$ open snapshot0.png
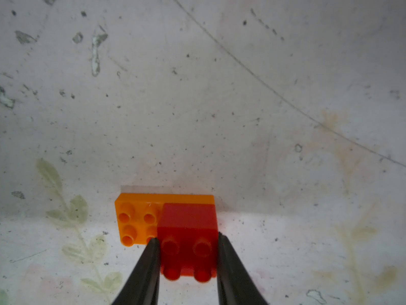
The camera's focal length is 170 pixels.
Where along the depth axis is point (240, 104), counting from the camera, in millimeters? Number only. 97
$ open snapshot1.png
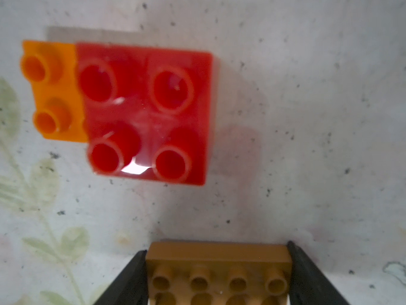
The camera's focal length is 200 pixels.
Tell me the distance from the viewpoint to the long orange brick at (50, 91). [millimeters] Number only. 71
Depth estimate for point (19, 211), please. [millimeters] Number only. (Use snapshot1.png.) 107
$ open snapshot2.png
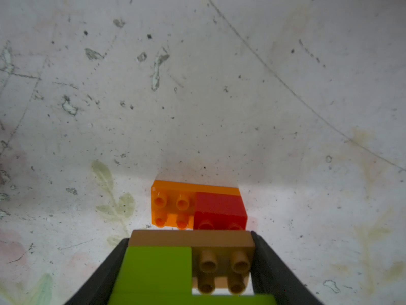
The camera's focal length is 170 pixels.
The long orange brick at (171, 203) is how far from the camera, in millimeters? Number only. 121
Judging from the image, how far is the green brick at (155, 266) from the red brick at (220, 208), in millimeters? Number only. 48
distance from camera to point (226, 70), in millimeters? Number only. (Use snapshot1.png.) 70
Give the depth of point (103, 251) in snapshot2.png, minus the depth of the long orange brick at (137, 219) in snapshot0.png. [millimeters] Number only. 47
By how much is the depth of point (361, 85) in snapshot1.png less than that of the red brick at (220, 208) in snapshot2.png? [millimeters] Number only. 42
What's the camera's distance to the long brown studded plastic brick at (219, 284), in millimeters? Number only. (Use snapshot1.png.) 90
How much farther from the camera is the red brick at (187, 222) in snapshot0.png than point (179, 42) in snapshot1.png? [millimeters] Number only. 22
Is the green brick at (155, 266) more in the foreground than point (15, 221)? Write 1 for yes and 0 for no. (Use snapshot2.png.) 1
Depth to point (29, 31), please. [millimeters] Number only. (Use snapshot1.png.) 75
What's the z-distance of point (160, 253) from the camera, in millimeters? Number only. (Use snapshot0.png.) 88
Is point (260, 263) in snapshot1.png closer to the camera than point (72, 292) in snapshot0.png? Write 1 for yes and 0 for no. 1
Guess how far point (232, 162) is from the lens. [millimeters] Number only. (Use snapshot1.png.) 83
